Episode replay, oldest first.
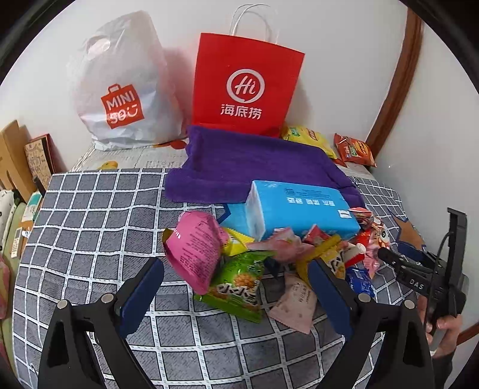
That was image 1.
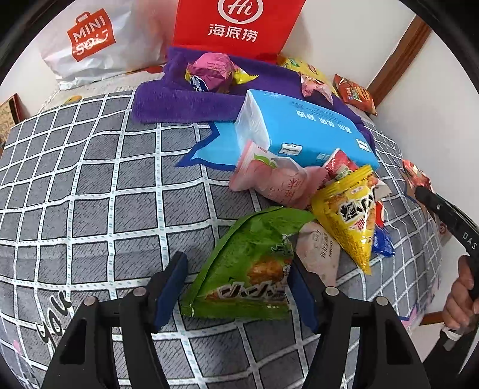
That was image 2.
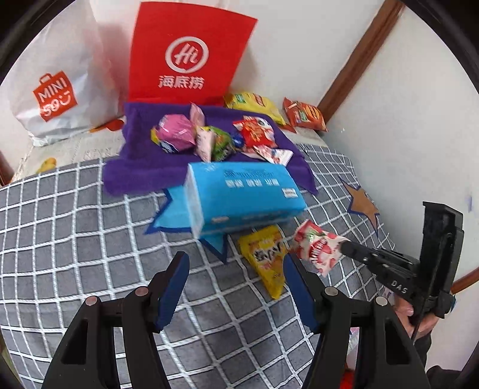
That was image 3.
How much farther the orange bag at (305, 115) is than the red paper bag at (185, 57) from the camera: 28.8cm.
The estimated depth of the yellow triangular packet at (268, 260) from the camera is 20.5cm.
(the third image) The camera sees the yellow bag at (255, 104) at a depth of 44.5cm.
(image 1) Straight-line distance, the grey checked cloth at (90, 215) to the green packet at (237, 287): 24.1cm.
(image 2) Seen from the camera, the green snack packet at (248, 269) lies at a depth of 9.2cm.
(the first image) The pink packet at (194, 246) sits 16.4cm from the camera.
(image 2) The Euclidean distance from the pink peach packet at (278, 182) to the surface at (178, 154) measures 9.7cm.
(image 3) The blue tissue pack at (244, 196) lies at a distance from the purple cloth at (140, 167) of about 14.2cm.
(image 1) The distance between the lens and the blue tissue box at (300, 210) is 22.0cm.
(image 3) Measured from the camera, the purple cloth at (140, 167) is 21.8cm away.
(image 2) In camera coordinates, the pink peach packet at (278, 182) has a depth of 13.6cm.
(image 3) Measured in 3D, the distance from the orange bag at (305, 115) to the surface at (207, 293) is 61.3cm.
